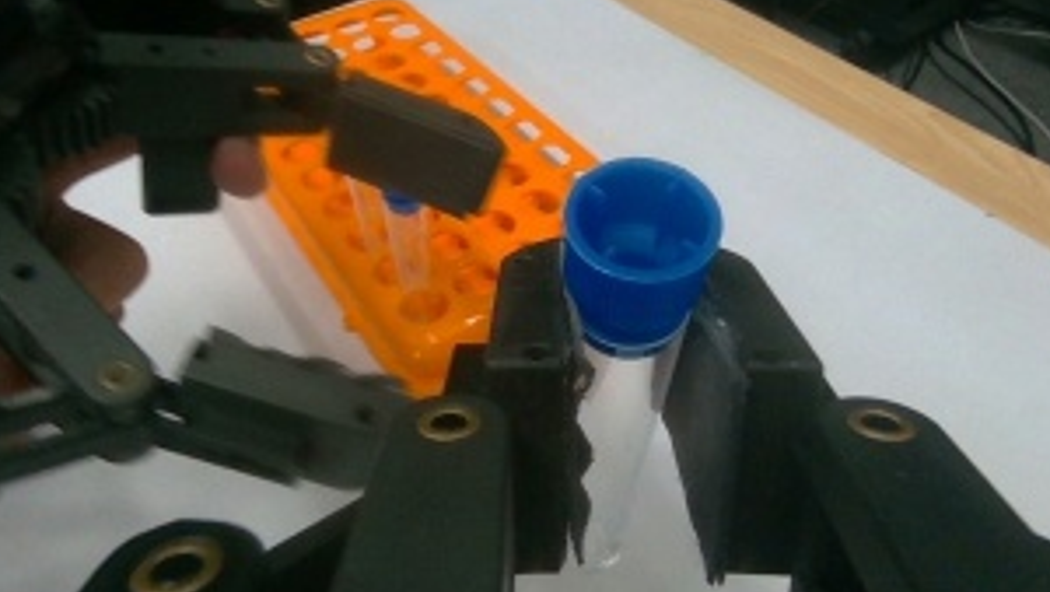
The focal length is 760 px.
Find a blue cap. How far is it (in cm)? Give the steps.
Location: (642, 204)
Edge pixels: (642, 159), (642, 352)
Apparent size = 352 - 159 = 193 px
True size ~ 2.0 cm
Depth = focal length * true size / apparent size = 760 * 2.0 / 193 = 7.9 cm
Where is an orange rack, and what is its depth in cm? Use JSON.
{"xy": [414, 317], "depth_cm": 28.0}
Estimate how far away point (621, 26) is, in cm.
51.6
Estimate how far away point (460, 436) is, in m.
0.067
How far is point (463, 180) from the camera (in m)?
0.183
